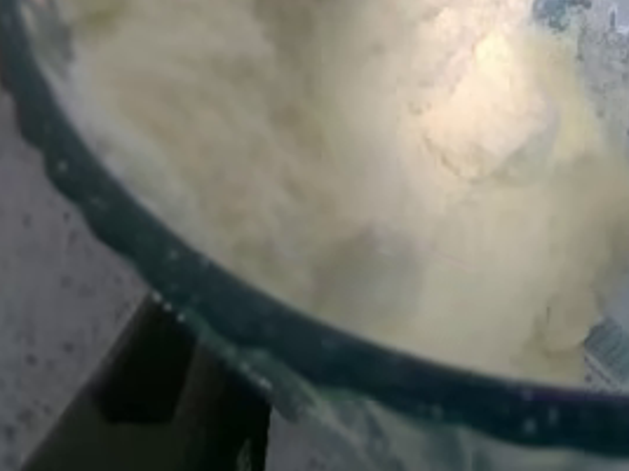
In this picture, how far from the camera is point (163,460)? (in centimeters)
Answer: 8cm
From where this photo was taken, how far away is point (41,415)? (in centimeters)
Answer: 20cm
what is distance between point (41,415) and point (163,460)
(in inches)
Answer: 5in
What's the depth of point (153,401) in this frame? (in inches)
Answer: 3in
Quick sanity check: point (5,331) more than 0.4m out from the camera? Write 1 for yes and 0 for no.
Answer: 0
